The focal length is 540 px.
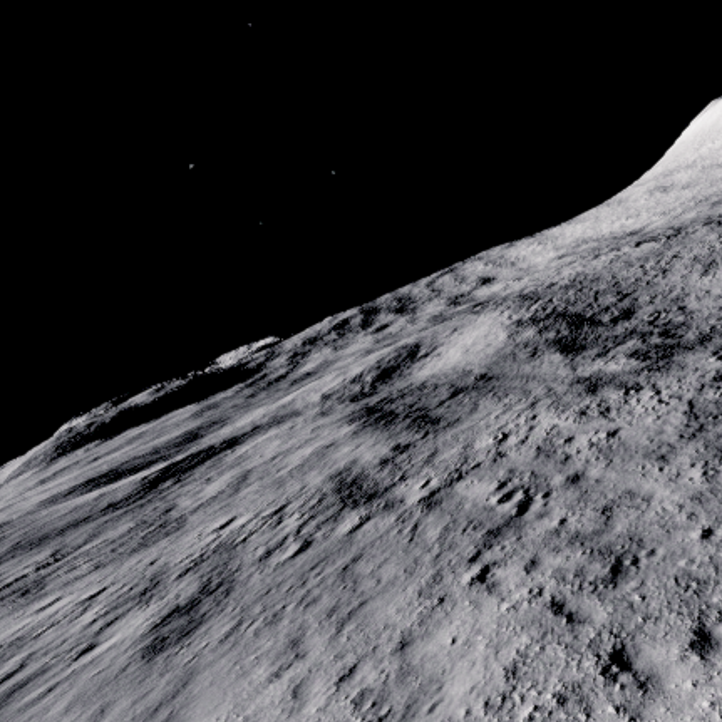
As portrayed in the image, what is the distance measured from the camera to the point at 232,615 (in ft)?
48.4

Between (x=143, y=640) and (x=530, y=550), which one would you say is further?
(x=143, y=640)

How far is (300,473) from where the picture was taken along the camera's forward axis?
28.6 m

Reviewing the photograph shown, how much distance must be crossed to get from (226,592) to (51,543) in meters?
26.9

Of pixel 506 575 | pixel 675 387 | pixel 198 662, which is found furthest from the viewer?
pixel 675 387

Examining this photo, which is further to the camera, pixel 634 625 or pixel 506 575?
pixel 506 575

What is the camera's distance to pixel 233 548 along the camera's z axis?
20.9 meters

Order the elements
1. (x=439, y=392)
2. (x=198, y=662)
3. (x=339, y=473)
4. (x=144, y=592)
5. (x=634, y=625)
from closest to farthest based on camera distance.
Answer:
1. (x=634, y=625)
2. (x=198, y=662)
3. (x=144, y=592)
4. (x=339, y=473)
5. (x=439, y=392)

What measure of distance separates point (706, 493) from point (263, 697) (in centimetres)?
953

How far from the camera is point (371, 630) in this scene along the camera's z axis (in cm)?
1075

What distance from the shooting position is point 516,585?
994cm

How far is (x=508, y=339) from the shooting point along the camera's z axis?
4467cm

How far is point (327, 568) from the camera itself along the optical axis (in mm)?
15142

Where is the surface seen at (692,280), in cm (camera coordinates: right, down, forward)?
(2513, -600, 3876)

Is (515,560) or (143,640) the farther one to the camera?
(143,640)

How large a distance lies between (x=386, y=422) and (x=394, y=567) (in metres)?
19.2

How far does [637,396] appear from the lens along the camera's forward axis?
1881cm

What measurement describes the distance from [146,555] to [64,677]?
9.87 metres

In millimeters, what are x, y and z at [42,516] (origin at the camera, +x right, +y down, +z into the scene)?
(-27749, 13846, 49242)

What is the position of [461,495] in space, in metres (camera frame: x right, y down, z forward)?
(3.17, 4.22, 16.39)

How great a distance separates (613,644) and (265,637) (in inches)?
325

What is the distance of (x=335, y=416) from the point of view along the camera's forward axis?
42759 millimetres

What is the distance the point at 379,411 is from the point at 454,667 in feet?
95.3
